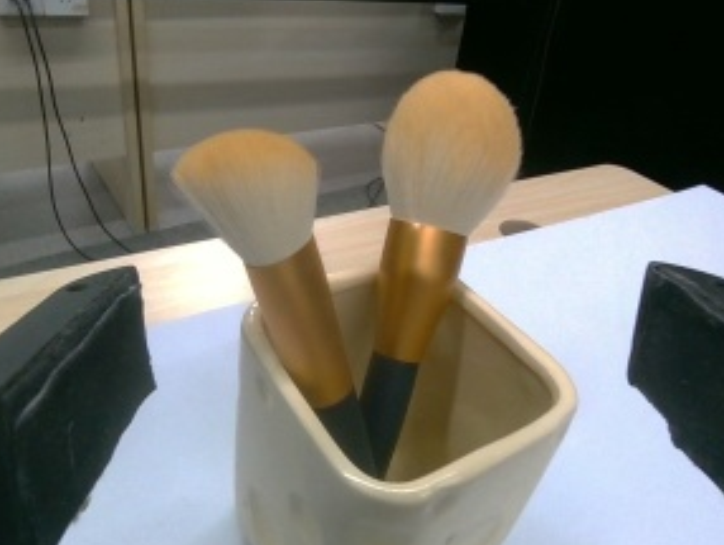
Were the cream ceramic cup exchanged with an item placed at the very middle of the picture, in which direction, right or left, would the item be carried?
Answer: Right.
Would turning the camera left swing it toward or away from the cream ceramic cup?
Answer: Away from.
